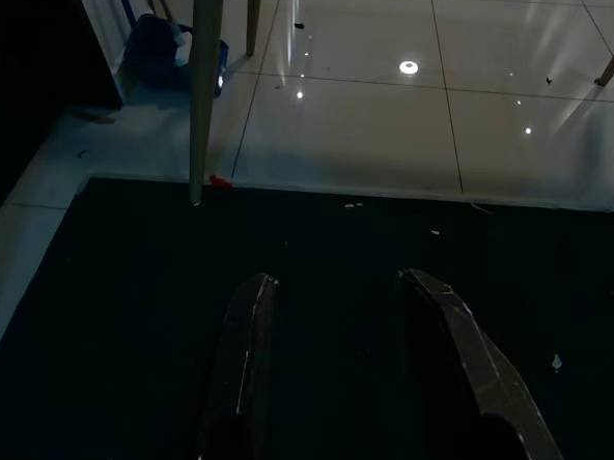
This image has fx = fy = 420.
<question>For this image, determine the depth of the worktop leg near column 202, row 89. No need to be exact.</question>
<answer>76 cm</answer>
<question>For this image, determine the depth of the spot at column 467, row 122. No need to be exact.</question>
<answer>116 cm</answer>
<question>For this image, determine the depth of the spot at column 127, row 64. No need to be exact.</question>
<answer>116 cm</answer>
<question>For this image, determine the depth of the spot at column 581, row 370. No need to be exact.</question>
<answer>78 cm</answer>
<question>For this image, determine the depth of the spot at column 409, row 75. No need to be exact.</question>
<answer>127 cm</answer>
<question>For this image, determine the depth of the spot at column 110, row 32. No need to be exact.</question>
<answer>107 cm</answer>
<question>Which object has the greater depth, the spot at column 3, row 305 or the spot at column 463, row 380?</question>
<answer>the spot at column 3, row 305</answer>
<question>what is distance between the worktop leg near column 202, row 89 and the spot at column 463, row 380
No need to be exact.</question>
<answer>77 cm</answer>
